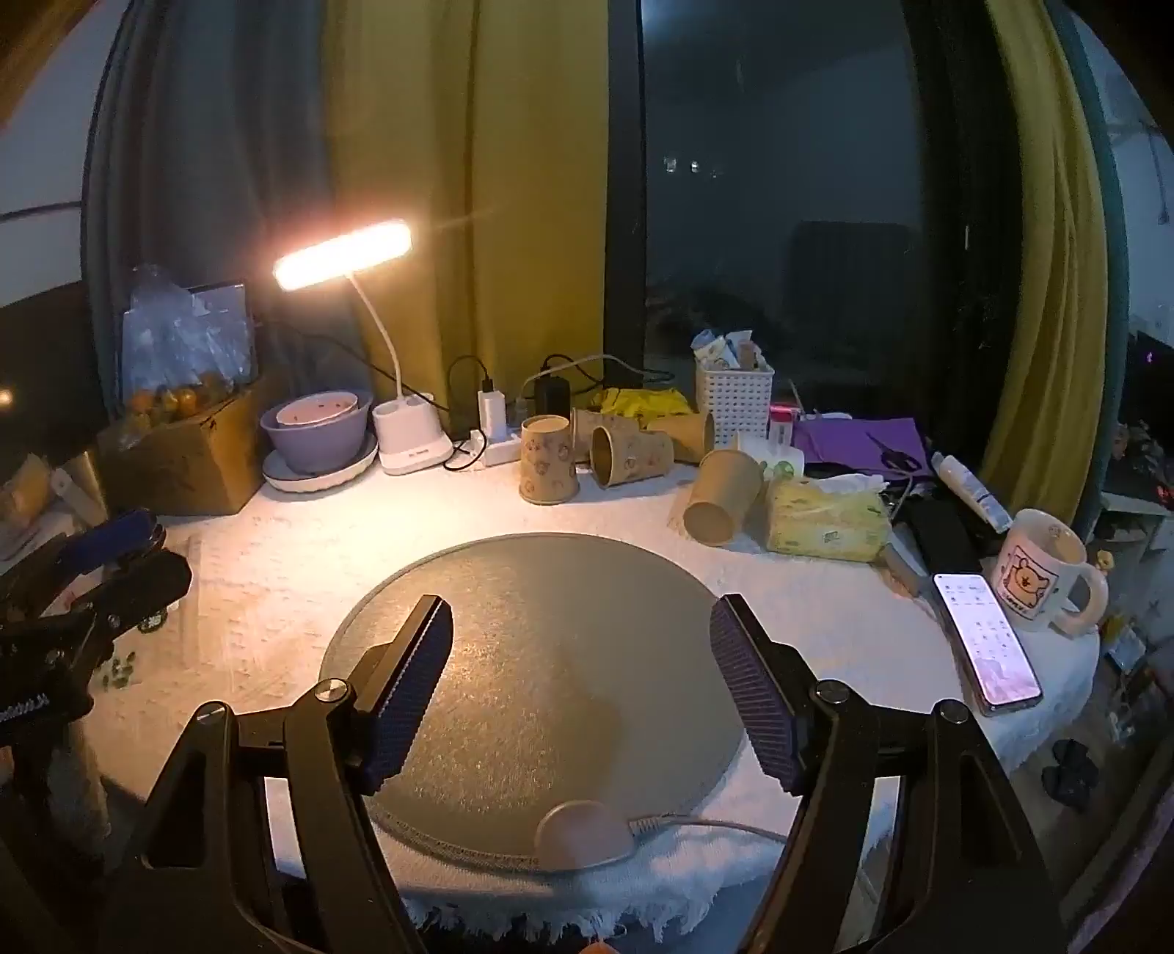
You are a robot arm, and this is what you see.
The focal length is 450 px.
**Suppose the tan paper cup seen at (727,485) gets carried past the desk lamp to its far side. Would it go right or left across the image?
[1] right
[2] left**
2

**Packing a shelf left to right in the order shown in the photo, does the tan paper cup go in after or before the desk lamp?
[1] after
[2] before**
1

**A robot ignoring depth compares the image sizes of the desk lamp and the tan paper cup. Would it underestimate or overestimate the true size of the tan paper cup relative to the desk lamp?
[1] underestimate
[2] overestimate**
2

